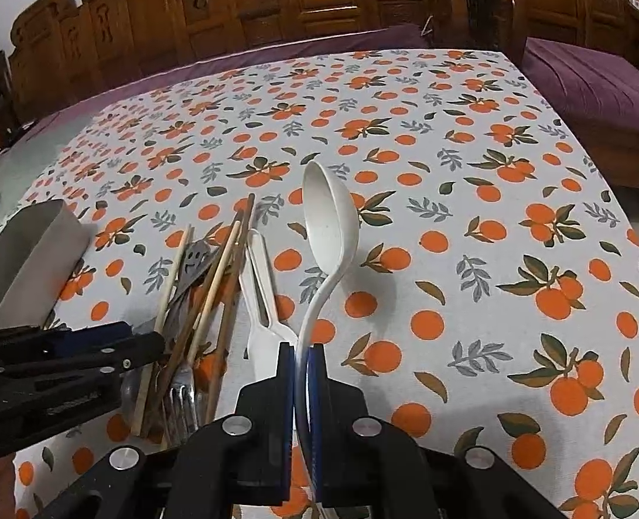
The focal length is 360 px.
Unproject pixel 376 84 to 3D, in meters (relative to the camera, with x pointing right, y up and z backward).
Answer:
(0.082, 0.243, -0.458)

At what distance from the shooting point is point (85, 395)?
0.118m

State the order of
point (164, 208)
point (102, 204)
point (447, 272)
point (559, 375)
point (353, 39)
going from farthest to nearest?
point (353, 39)
point (102, 204)
point (164, 208)
point (447, 272)
point (559, 375)

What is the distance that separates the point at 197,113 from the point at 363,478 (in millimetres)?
548

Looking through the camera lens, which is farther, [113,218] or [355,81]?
[355,81]

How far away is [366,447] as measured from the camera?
2.89 inches

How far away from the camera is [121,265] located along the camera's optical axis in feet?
0.988

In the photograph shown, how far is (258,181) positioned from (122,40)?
4.634 feet

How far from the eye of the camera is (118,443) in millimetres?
188

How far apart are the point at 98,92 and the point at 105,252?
1.491 m

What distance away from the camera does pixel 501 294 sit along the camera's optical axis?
0.714 ft

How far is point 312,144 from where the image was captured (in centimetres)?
37.2

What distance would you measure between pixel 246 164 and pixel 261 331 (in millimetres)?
221

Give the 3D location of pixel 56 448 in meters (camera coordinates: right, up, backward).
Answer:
(-0.192, -0.139, -0.185)

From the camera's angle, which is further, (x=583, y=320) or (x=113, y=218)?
(x=113, y=218)

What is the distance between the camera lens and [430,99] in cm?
40.7

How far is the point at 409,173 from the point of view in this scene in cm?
31.4

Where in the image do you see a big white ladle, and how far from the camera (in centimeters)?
(330, 217), 17.2 centimeters

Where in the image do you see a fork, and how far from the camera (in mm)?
[183, 399], 194 mm
